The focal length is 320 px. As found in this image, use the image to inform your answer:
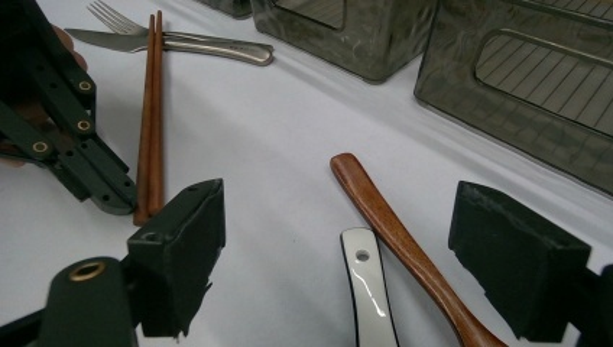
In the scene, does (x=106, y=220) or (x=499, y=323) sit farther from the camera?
(x=106, y=220)

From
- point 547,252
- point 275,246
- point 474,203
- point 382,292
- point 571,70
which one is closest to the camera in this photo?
point 547,252

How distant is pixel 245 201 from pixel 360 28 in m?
0.140

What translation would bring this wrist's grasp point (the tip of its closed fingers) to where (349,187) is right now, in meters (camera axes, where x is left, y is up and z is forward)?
(-0.014, -0.001, 0.059)

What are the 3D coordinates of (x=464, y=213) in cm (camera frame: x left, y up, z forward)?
(-4.6, -1.2, 9.1)

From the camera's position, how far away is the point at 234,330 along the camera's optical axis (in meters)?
0.132

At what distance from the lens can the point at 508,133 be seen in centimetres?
18.3

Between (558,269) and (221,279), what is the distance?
0.127 meters

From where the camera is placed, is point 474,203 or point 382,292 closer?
point 474,203

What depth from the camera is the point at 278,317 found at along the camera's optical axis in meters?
0.134

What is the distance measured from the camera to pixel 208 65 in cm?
26.8

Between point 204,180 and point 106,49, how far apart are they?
211 mm

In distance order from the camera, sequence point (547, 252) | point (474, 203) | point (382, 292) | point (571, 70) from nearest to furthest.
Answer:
point (547, 252) < point (474, 203) < point (382, 292) < point (571, 70)

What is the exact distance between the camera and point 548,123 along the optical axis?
163 millimetres

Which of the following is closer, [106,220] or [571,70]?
[106,220]

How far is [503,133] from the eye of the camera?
0.606 feet

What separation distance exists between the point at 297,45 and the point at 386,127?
0.121 metres

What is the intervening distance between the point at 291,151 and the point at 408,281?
3.95 inches

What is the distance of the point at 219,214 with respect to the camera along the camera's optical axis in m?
0.087

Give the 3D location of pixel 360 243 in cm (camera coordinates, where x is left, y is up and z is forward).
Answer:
(-2.5, -3.3, 14.6)

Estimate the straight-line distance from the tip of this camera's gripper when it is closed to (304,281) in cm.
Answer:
5.4

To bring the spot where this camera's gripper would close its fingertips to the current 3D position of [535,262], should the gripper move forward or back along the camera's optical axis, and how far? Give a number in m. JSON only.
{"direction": "back", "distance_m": 0.047}

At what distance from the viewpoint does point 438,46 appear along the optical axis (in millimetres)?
183

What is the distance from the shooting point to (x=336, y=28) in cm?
22.8

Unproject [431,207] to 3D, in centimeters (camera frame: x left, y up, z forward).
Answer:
(-6.5, -1.8, 16.3)

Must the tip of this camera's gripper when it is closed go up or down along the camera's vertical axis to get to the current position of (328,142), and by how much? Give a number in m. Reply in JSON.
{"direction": "up", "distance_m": 0.026}

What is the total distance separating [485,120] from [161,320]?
19.5 centimetres
